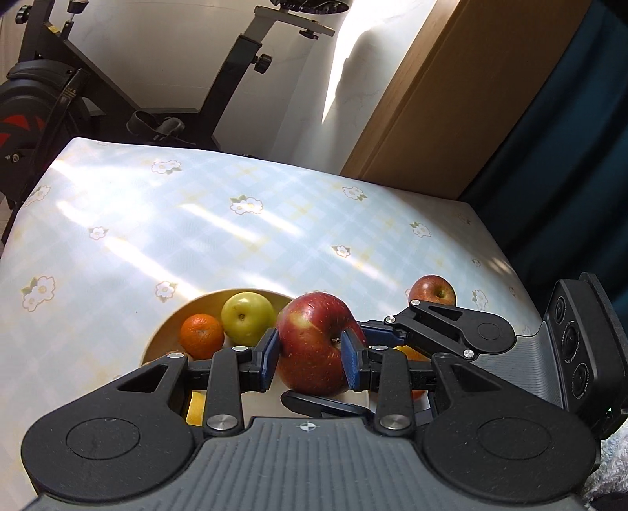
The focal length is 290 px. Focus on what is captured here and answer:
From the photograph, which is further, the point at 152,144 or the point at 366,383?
the point at 152,144

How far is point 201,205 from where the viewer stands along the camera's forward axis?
13.52 inches

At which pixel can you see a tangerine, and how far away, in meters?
(201, 336), 0.214 meters

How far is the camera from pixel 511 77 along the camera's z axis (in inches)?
14.96

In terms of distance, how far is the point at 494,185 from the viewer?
61.3cm

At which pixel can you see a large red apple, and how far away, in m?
[310,338], 0.144 m

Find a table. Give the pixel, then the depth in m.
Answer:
[236, 236], 0.333 m

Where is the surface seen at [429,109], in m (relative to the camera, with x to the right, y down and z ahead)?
(0.217, -0.281, 0.441)

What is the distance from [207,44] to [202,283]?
0.849m

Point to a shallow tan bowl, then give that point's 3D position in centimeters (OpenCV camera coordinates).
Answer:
(204, 303), at (-9.0, 3.2, 24.2)

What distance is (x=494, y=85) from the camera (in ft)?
1.309

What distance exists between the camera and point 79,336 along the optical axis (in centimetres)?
19.5

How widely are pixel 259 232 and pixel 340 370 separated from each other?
23.9 cm

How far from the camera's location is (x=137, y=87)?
72.2 centimetres

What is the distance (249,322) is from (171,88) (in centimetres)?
93.4

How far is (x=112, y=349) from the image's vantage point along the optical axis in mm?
204

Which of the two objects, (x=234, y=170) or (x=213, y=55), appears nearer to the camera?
(x=234, y=170)

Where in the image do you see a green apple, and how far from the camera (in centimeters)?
(247, 318), 22.9 centimeters

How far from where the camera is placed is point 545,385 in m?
0.115

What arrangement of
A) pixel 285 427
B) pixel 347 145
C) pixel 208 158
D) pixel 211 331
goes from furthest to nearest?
pixel 347 145, pixel 208 158, pixel 211 331, pixel 285 427

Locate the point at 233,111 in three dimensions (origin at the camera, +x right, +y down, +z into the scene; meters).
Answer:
(-0.269, -0.548, 0.920)

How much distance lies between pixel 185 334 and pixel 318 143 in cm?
65.5
